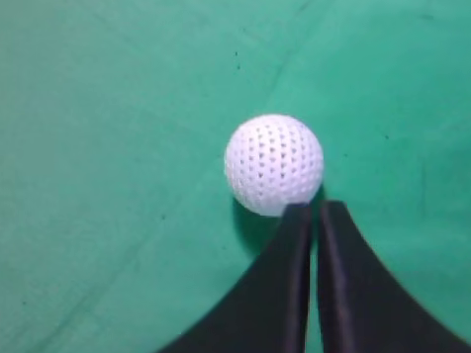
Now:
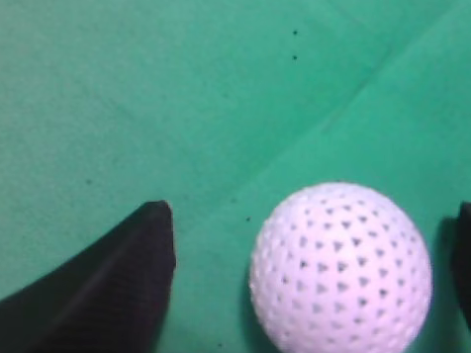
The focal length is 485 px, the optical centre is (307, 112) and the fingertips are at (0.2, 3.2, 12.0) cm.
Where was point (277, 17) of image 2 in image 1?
[225, 49]
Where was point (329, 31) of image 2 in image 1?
[254, 49]
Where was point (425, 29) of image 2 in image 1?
[306, 37]
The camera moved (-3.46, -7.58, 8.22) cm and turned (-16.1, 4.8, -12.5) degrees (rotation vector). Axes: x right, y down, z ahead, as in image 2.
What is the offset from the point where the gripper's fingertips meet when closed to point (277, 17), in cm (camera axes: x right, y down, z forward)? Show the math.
Match in image 1: (225, 49)
Lens distortion: small
Without the rotation = (225, 49) rotated by (16.1, -4.8, 12.5) degrees = (207, -124)
Disparity in y = -124 − 17 = -141 px
Pixels from centre = -124 − 112 = -236 px
Depth = (focal length × move down − pixels from centre × move ahead) / disparity = (485 × (-7.58) − (-236) × 8.22) / (-141) = (-3676.3 − (-1939.92)) / (-141) = -1736.38 / (-141) = 12.3 cm
Right of the camera = (x − centre x) × depth / focal length = (277 − 307) × 12.3 / 485 = -0.8 cm
Down from the camera = (y − centre y) × depth / focal length = (17 − 112) × 12.3 / 485 = -2.4 cm
From the fingertips = (right, down, depth) − fingertips = (-0.8, -2.4, 12.3) − (0.2, 3.2, 12.0) = (-1.0, -5.6, 0.3) cm
Between the fingers? no
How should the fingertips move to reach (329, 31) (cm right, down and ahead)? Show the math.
Match in image 1: (254, 49)
Lens distortion: small
Without the rotation = (254, 49) rotated by (16.1, -4.8, 12.5) degrees = (238, -116)
Disparity in y = -116 − 31 = -147 px
Pixels from centre = -116 − 112 = -228 px
Depth = (focal length × move down − pixels from centre × move ahead) / disparity = (485 × (-7.58) − (-228) × 8.22) / (-147) = (-3676.3 − (-1874.16)) / (-147) = -1802.14 / (-147) = 12.3 cm
Right of the camera = (x − centre x) × depth / focal length = (329 − 307) × 12.3 / 485 = 0.6 cm
Down from the camera = (y − centre y) × depth / focal length = (31 − 112) × 12.3 / 485 = -2.1 cm
From the fingertips = (right, down, depth) − fingertips = (0.6, -2.1, 12.3) − (0.2, 3.2, 12.0) = (0.4, -5.3, 0.3) cm
Between the fingers? no
